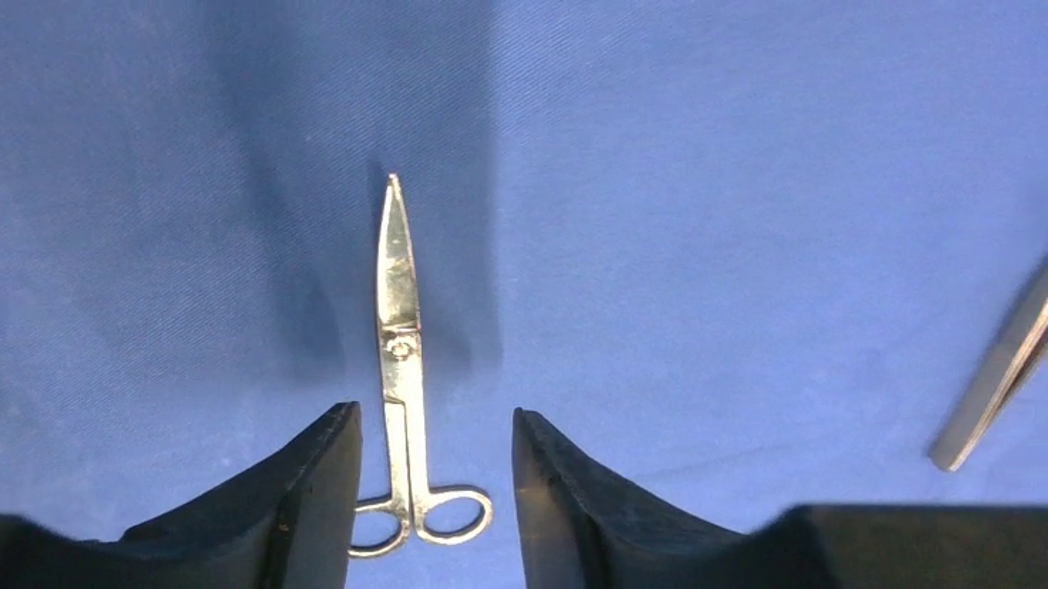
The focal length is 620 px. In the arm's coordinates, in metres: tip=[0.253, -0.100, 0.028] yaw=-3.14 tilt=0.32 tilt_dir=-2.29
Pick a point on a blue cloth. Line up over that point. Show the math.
Blue cloth: pixel (726, 185)
Going straight down, the gripper lands at: (421, 378)
Offset right in the picture ≈ 0.074 m
Offset up in the picture ≈ 0.048 m
Picture right, in the arm's axes = (cos(yaw), sin(yaw)) = (cos(-3.14), sin(-3.14)) = (-1.000, -0.002)
Picture up, in the arm's axes = (-sin(yaw), cos(yaw)) = (0.002, -1.000)
Move = offset right × picture right + offset up × picture up = 0.074 × (-1.000, -0.002) + 0.048 × (0.002, -1.000) = (-0.074, -0.048) m
New position = tip + move = (0.253, -0.100) + (-0.074, -0.048) = (0.179, -0.148) m
Distance to move = √((-0.074)² + (-0.048)²) = 0.088 m
Lined up before moving (within 0.02 m)? 0.088 ≥ 0.02, so no
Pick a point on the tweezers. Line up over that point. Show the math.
Tweezers: pixel (1008, 366)
Going straight down, the gripper lands at: (421, 378)
Offset right in the picture ≈ 0.198 m
Offset up in the picture ≈ -0.023 m
Picture right, in the arm's axes = (cos(yaw), sin(yaw)) = (cos(-3.14), sin(-3.14)) = (-1.000, -0.002)
Picture up, in the arm's axes = (-sin(yaw), cos(yaw)) = (0.002, -1.000)
Move = offset right × picture right + offset up × picture up = 0.198 × (-1.000, -0.002) + (-0.023) × (0.002, -1.000) = (-0.198, 0.023) m
New position = tip + move = (0.253, -0.100) + (-0.198, 0.023) = (0.055, -0.077) m
Distance to move = √((-0.198)² + 0.023²) = 0.199 m
Lined up before moving (within 0.02 m)? 0.199 ≥ 0.02, so no
